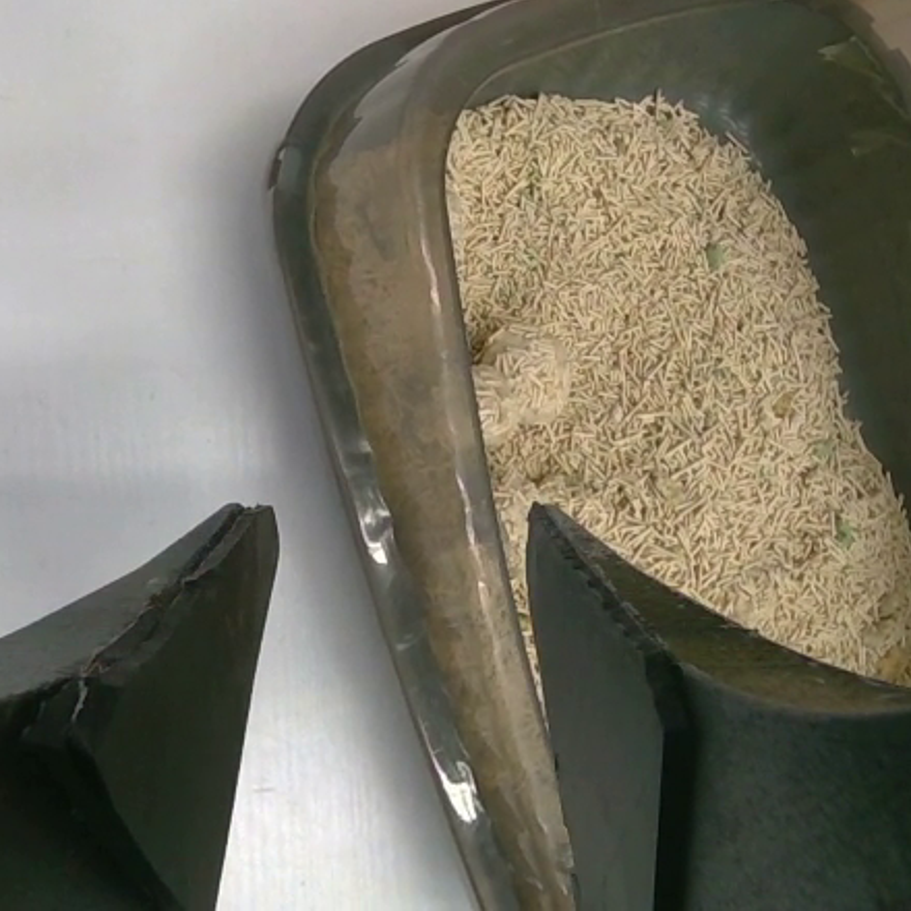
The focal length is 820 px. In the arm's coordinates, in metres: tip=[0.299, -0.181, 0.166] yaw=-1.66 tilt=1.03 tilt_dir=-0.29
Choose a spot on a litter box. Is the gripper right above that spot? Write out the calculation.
Litter box: at (856, 63)
Where the gripper would land: (270, 519)
Offset right in the image: about 0.208 m
Offset up in the image: about 0.173 m
Image right, in the arm's axes = (cos(yaw), sin(yaw)) = (cos(-1.66), sin(-1.66)) = (-0.089, -0.996)
Image up, in the arm's axes = (-sin(yaw), cos(yaw)) = (0.996, -0.089)
Move = offset right * image right + offset up * image up = 0.208 * (-0.089, -0.996) + 0.173 * (0.996, -0.089) = (0.154, -0.223) m
New position = tip + move = (0.299, -0.181) + (0.154, -0.223) = (0.453, -0.404) m
Length of the move = sqrt(0.154^2 + (-0.223)^2) = 0.271 m
Lined up (within 0.02 m)? 0.271 >= 0.02, so no
